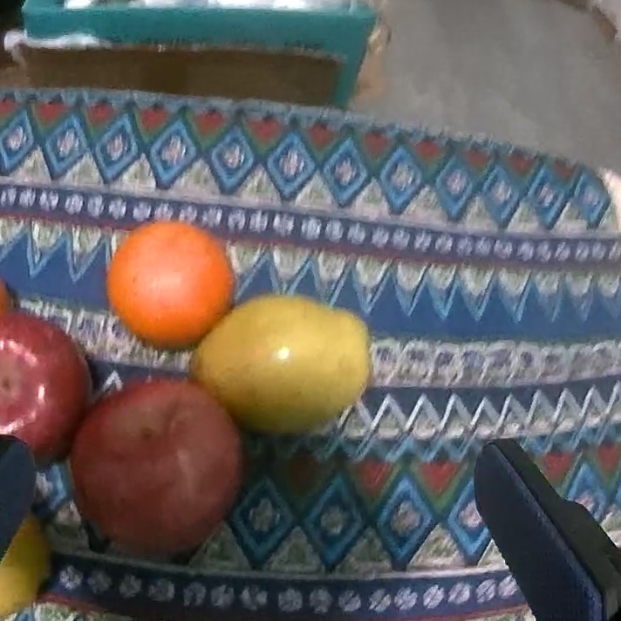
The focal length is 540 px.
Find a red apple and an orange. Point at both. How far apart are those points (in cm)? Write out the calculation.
Red apple: pixel (154, 455), depth ≈ 19.3 cm
Orange: pixel (169, 275), depth ≈ 24.2 cm
Offset in the image plane ≈ 6.9 cm
Depth offset = 24.2 - 19.3 = 4.9 cm
Straight-line distance = √(offset in the image plane² + depth offset²) = √(6.9² + 4.9²) = 8.5 cm
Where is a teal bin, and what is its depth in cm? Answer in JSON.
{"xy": [338, 34], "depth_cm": 47.7}
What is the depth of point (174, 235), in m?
0.25
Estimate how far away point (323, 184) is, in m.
0.32
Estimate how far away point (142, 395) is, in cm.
21.3
